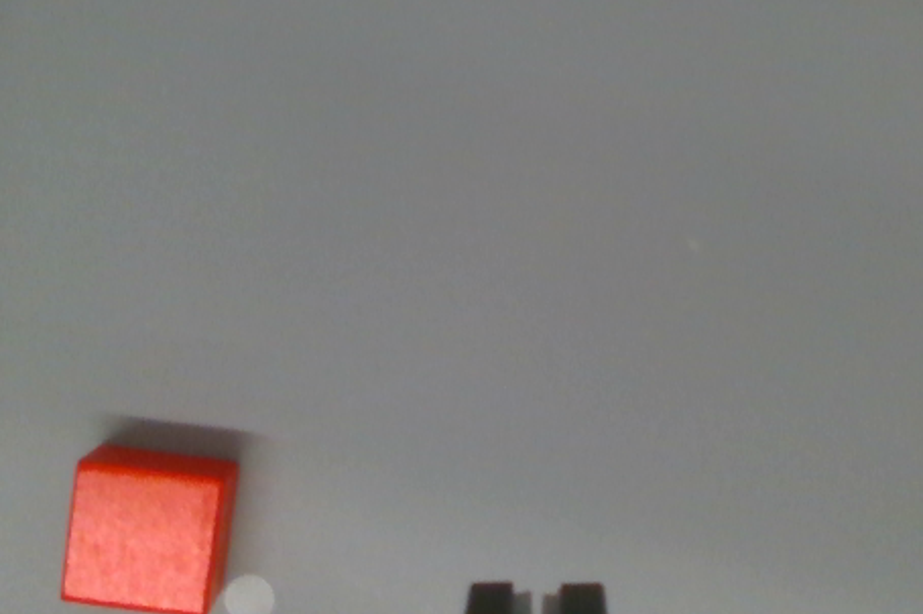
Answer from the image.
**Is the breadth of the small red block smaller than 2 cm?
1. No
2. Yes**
1

